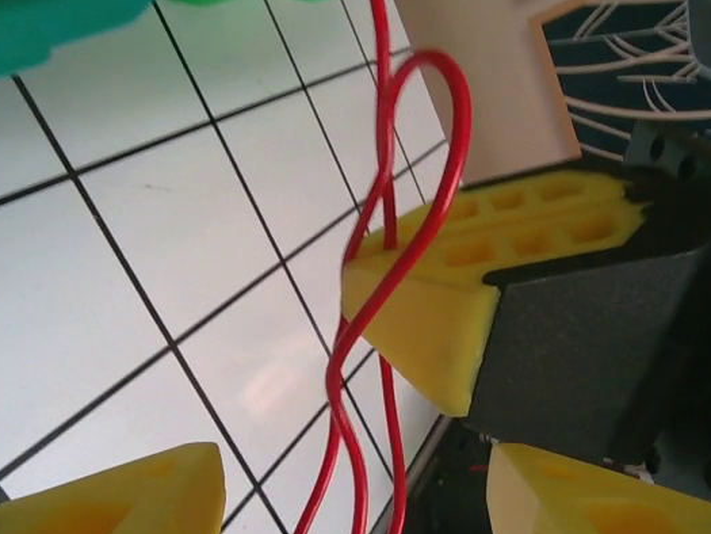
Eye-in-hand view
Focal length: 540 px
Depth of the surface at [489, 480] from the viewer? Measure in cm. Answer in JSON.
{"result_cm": 9.4}
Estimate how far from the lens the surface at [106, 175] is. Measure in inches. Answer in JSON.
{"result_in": 10.7}
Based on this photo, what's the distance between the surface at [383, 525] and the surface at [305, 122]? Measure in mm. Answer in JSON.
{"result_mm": 303}
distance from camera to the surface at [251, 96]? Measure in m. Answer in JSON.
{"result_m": 0.363}
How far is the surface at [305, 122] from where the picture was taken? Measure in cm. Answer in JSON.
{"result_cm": 40.1}
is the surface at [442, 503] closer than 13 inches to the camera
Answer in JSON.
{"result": false}
